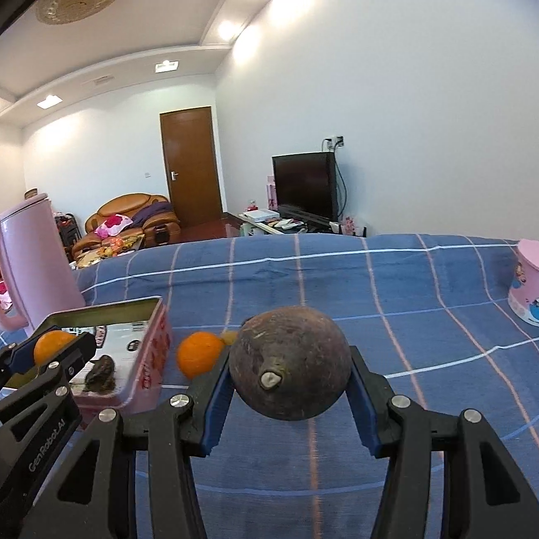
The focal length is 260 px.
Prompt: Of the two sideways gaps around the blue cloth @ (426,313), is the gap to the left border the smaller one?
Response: no

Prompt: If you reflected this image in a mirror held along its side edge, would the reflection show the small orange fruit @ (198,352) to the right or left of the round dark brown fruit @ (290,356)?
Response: right

